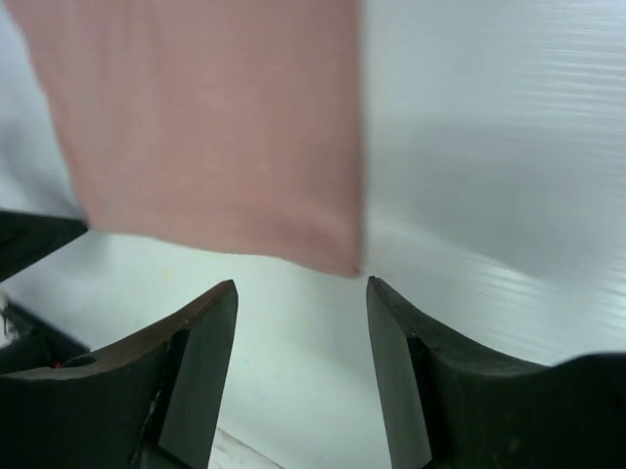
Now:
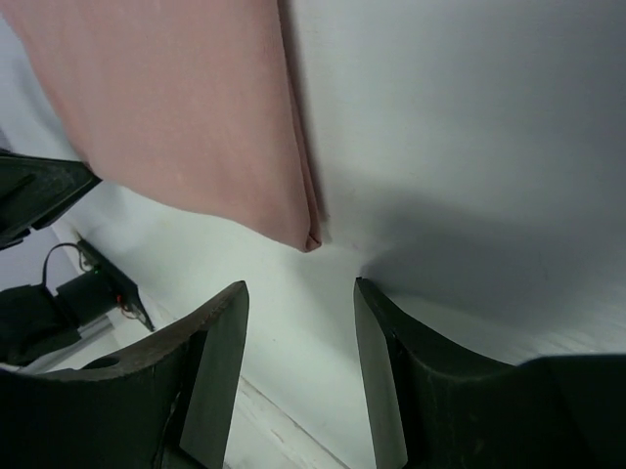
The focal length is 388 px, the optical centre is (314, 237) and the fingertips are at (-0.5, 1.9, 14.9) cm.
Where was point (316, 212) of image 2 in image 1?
[361, 251]
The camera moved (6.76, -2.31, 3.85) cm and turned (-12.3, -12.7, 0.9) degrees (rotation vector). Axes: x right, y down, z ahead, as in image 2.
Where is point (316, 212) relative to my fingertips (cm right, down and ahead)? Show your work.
Same point in image 1: (361, 251)
Lens distortion: small
Without the rotation = (361, 251) rotated by (12.3, 12.7, -0.9) degrees = (454, 164)
Parallax in x = 454 - 316 = 138 px
Pixels from centre = 454 - 314 = 140 px
Depth = (focal length · move right - pixels from centre · move ahead) / parallax = (388 · 6.76 - 140 · 3.85) / 138 = (2622.88 - 539) / 138 = 2083.88 / 138 = 15.1 cm
Right of the camera = (x - centre x) · depth / focal length = (316 - 314) · 15.1 / 388 = 0.1 cm
Down from the camera = (y - centre y) · depth / focal length = (212 - 237) · 15.1 / 388 = -1.0 cm
Offset = (right, down, depth) - fingertips = (0.1, -1.0, 15.1) - (-0.5, 1.9, 14.9) = (0.6, -2.9, 0.2) cm
Between the fingers? no
